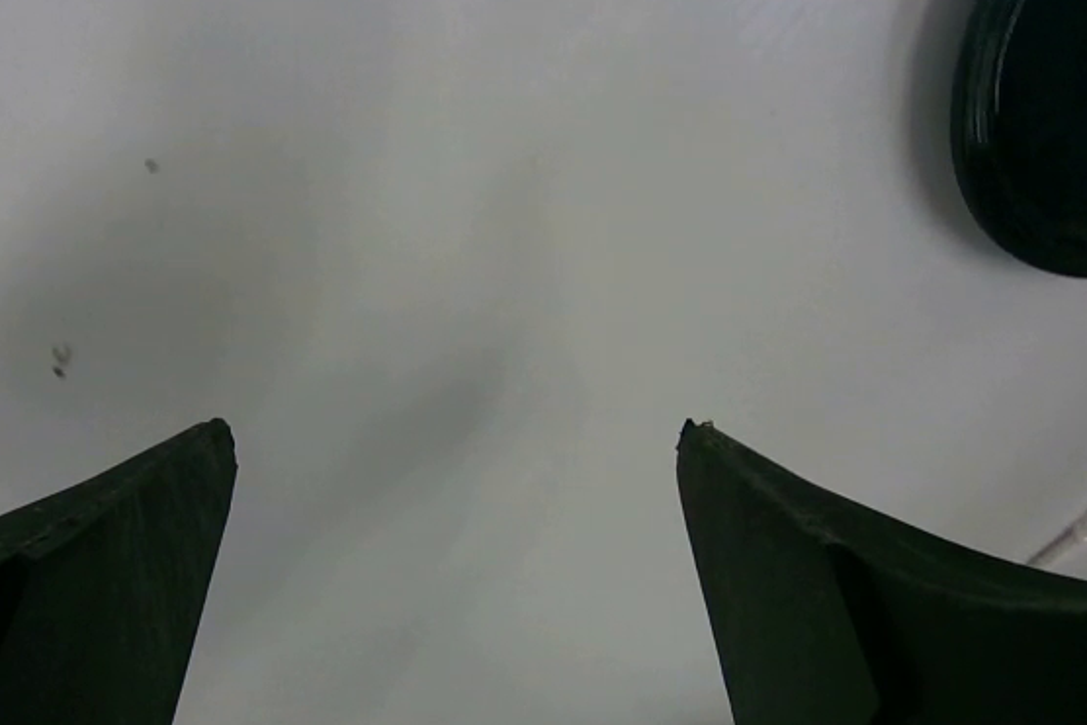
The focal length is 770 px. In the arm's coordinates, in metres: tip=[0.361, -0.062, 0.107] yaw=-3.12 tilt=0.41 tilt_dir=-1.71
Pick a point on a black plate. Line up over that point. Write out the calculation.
Black plate: pixel (1041, 92)
Going straight down, the gripper lands at: (442, 263)
Gap right in the picture ≈ 0.176 m
Gap up in the picture ≈ 0.048 m
Picture right, in the arm's axes = (cos(yaw), sin(yaw)) = (cos(-3.12), sin(-3.12)) = (-1.000, -0.022)
Picture up, in the arm's axes = (-sin(yaw), cos(yaw)) = (0.022, -1.000)
Move = gap right × picture right + gap up × picture up = 0.176 × (-1.000, -0.022) + 0.048 × (0.022, -1.000) = (-0.175, -0.052) m
Goal = tip + move = (0.361, -0.062) + (-0.175, -0.052) = (0.186, -0.114) m
Length of the move = √((-0.175)² + (-0.052)²) = 0.183 m
Already lined up (within 0.02 m)? 0.183 ≥ 0.02, so no
